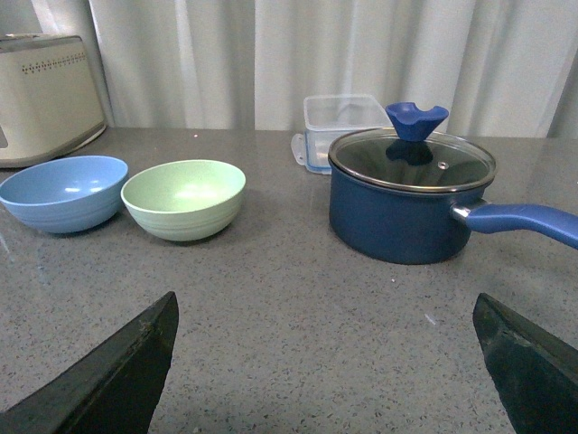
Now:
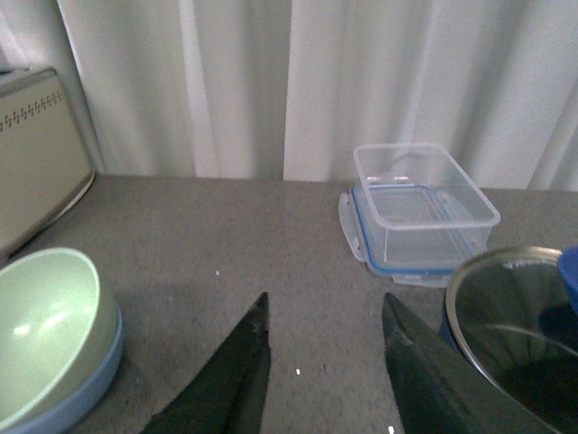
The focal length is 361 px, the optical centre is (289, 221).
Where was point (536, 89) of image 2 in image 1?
[439, 50]
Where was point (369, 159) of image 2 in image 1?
[320, 109]
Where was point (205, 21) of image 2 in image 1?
out of view
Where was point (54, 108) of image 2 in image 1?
[78, 64]
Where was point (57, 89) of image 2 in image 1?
[81, 51]
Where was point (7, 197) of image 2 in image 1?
[45, 120]
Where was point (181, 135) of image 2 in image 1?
[175, 93]
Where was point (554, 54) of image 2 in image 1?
[447, 23]
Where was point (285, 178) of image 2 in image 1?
[256, 128]
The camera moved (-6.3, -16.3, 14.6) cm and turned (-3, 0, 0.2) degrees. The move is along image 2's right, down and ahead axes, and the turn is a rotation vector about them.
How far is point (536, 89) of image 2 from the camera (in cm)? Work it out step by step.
Match in image 1: (439, 50)
Lens distortion: small
With the camera's turn undone = (439, 50) rotated by (3, 0, -0.2) degrees = (442, 26)
Shift in x = 442 - 536 = -94 px
Pixels from centre = 442 - 289 = 153 px
Depth = (focal length × move right - pixels from centre × move ahead) / shift = (361 × (-6.3) - 153 × 14.6) / (-94) = (-2274.3 - 2233.8) / (-94) = -4508.1 / (-94) = 48.0 cm
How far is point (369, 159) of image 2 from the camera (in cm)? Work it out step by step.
Match in image 1: (320, 109)
Lens distortion: small
With the camera's turn undone = (320, 109) rotated by (3, 0, -0.2) degrees = (320, 88)
Shift in y = 88 - 159 = -71 px
Pixels from centre = 88 - 221 = -133 px
Depth = (focal length × move down - pixels from centre × move ahead) / shift = (361 × (-16.3) - (-133) × 14.6) / (-71) = (-5884.3 - (-1941.8)) / (-71) = -3942.5 / (-71) = 55.5 cm
